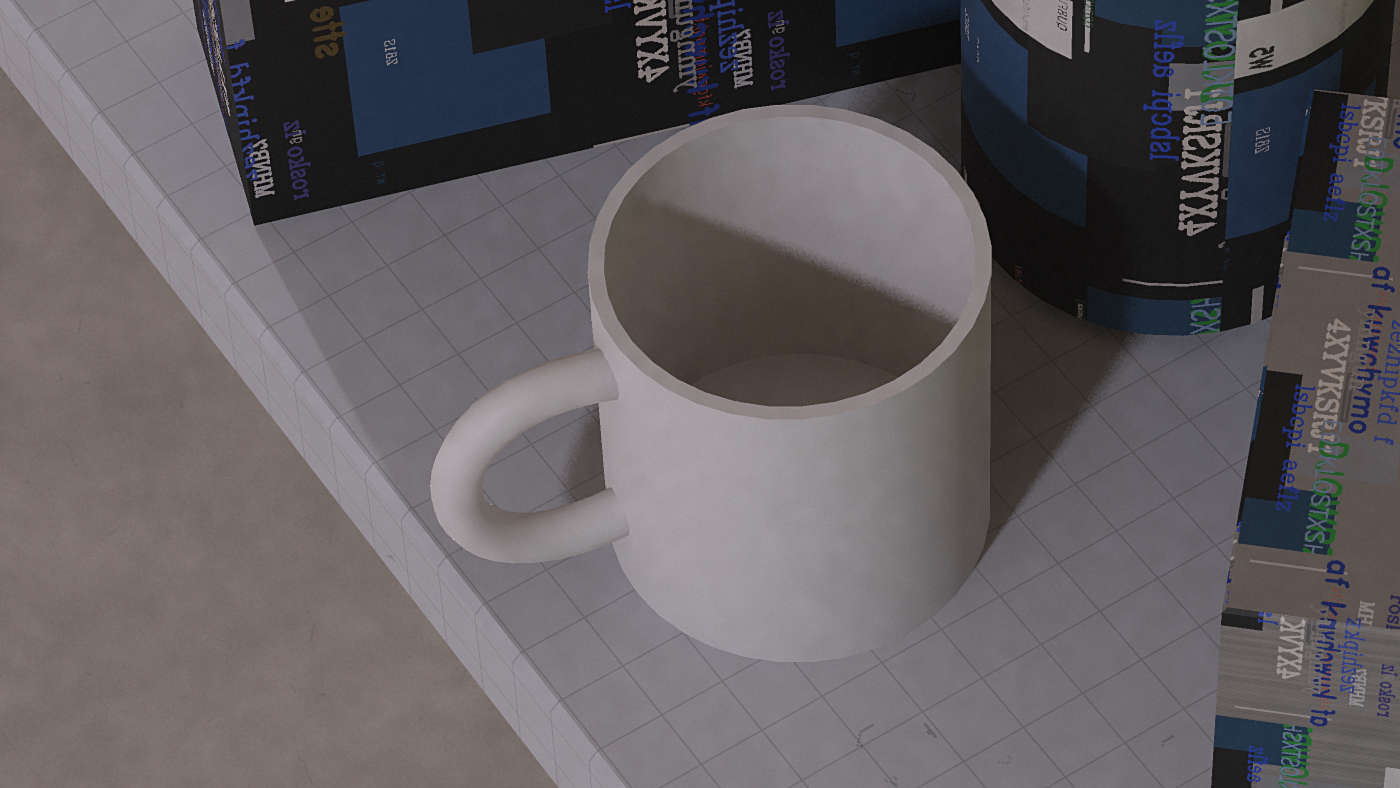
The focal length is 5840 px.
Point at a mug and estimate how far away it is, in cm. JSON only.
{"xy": [768, 314], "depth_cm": 116.0}
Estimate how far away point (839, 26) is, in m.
1.20
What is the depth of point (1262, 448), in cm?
105.8
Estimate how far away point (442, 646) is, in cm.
193.3
